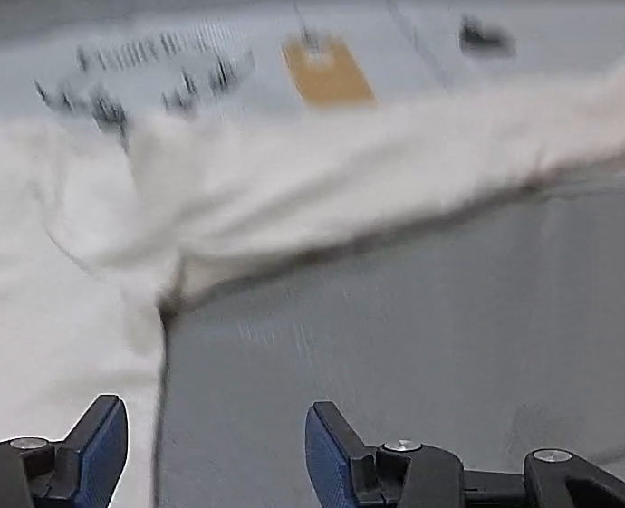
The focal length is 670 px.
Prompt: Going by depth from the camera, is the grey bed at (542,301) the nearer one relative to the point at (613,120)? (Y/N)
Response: Y

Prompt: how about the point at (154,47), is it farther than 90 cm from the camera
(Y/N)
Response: N

